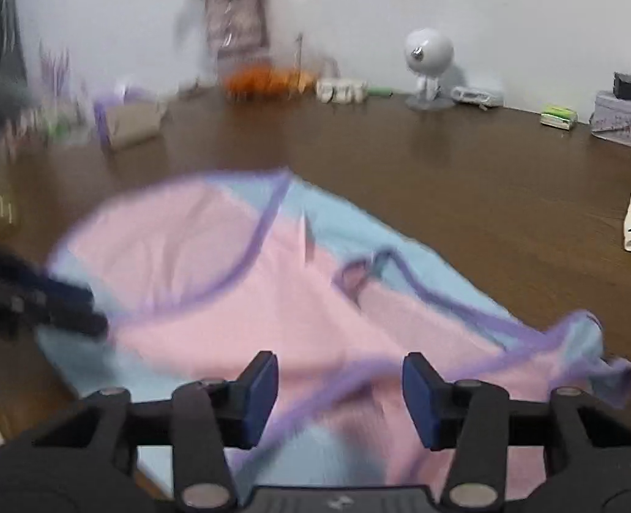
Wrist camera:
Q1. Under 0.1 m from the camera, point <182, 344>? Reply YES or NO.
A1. NO.

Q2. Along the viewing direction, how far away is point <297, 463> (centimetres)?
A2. 20.1 cm.

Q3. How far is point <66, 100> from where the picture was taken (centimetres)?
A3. 208.6 cm.

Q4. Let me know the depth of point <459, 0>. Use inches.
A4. 26.5 in.

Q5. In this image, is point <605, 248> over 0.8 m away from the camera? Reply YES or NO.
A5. NO.

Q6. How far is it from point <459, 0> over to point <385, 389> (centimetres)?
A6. 71.0 cm.

